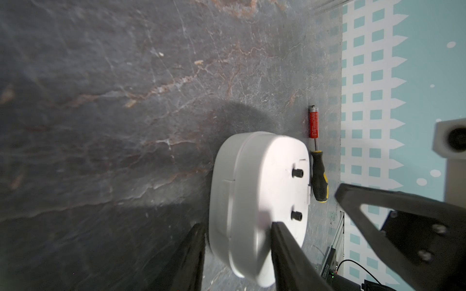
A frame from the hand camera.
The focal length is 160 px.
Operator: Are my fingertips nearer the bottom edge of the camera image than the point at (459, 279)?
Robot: nope
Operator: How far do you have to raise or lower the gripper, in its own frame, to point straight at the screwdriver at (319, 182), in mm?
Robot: down 97 mm
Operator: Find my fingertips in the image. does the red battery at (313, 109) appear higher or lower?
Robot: higher
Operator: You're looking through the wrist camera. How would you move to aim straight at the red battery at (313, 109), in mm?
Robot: right 129 mm; up 10 mm
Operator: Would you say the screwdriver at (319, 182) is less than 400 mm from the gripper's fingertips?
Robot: yep
